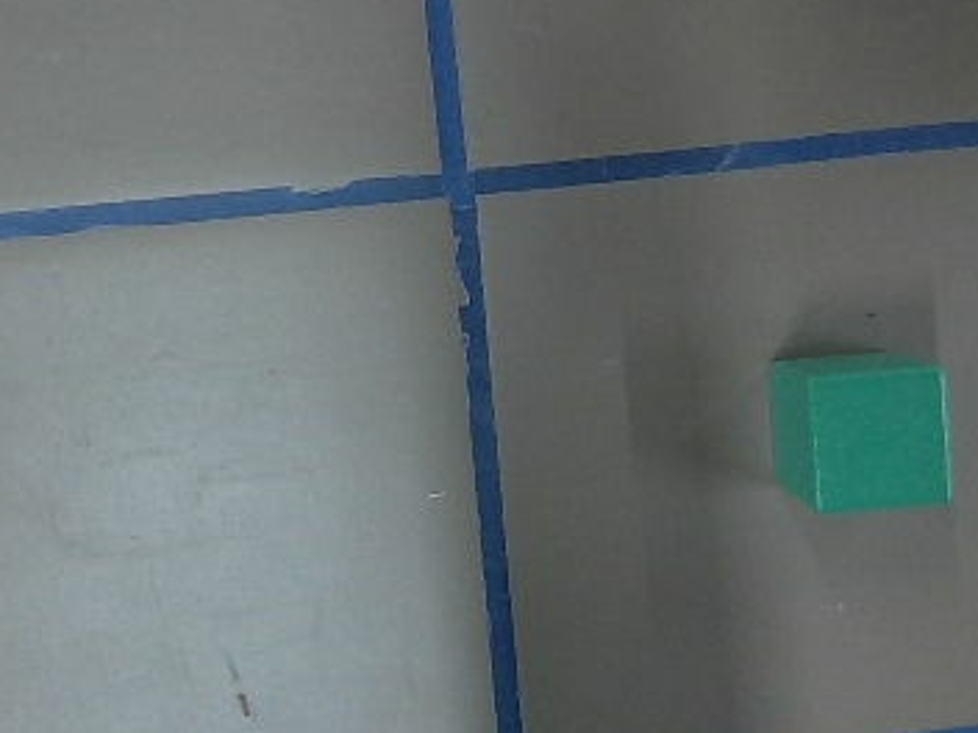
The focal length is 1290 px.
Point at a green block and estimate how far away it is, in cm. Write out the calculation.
Pixel: (859, 423)
Edges: (777, 438), (948, 426)
Apparent span = sqrt((948 - 777)^2 + (438 - 426)^2) = 171 px
Real span: about 6.0 cm
Depth = focal length * real span / apparent span = 1290 * 6.0 / 171 = 45.3 cm
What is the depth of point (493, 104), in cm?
48.4
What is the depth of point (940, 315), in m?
0.495
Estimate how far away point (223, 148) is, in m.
0.483
